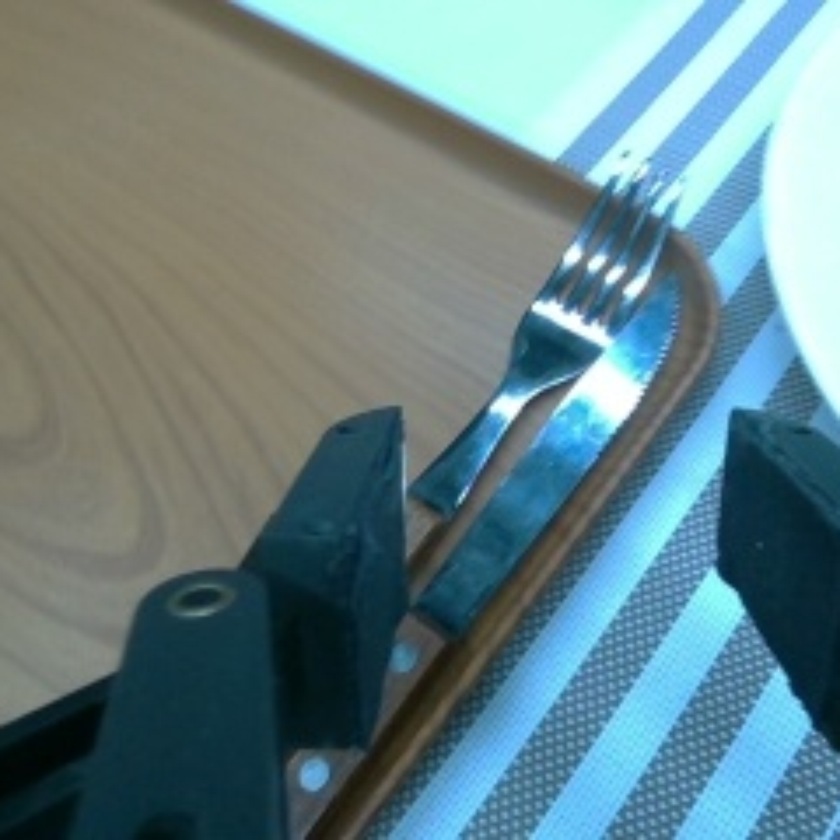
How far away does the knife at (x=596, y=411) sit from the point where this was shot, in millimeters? 184 mm
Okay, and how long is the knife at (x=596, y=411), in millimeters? 101 mm
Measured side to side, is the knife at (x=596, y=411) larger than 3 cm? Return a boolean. false
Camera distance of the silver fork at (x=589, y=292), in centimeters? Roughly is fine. 20 cm
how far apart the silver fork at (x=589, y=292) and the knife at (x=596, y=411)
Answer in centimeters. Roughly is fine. 3 cm
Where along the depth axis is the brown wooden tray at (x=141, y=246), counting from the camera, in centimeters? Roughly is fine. 22 cm
